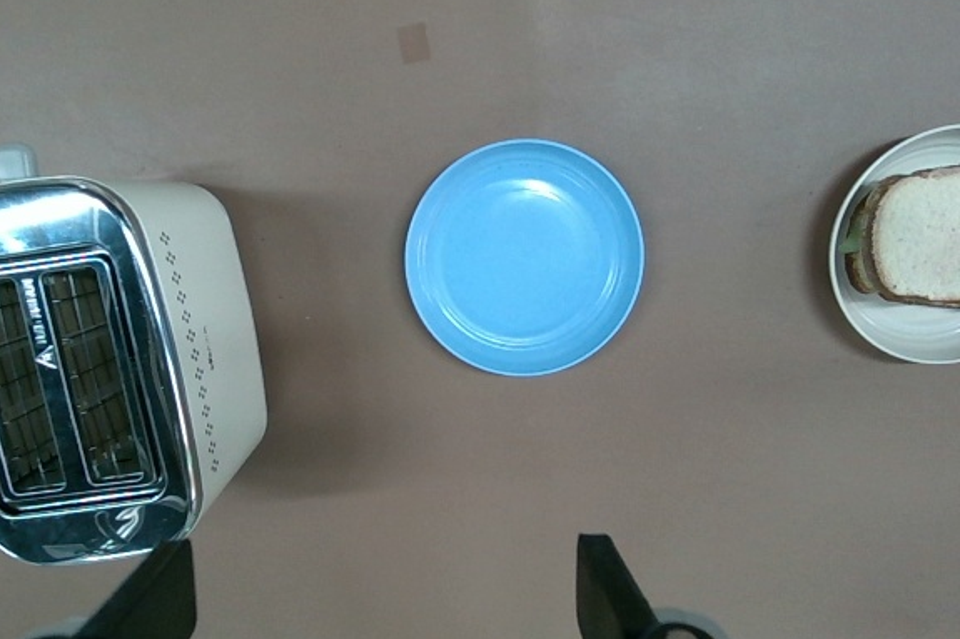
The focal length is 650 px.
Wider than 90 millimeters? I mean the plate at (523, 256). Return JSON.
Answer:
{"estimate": true}
